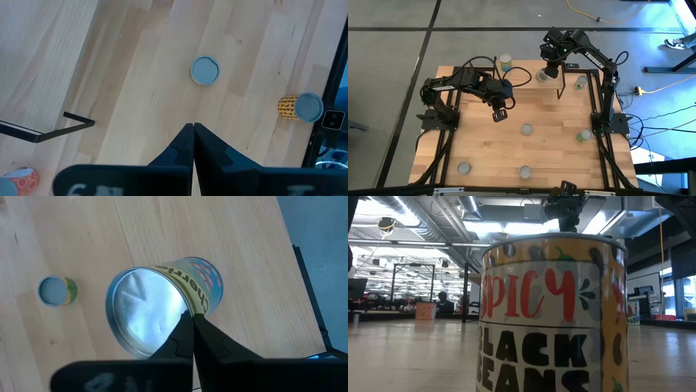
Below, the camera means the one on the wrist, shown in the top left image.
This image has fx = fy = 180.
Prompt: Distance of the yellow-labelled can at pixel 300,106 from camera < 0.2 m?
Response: no

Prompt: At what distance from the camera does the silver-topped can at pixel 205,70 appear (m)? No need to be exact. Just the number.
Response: 0.40

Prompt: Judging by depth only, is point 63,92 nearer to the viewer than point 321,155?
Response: yes

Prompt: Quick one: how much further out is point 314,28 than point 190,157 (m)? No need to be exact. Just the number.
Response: 0.38

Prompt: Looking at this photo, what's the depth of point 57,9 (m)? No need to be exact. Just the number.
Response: 0.27

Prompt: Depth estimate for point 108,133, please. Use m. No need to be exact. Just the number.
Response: 0.41

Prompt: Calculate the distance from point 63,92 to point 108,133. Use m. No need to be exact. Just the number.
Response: 0.17

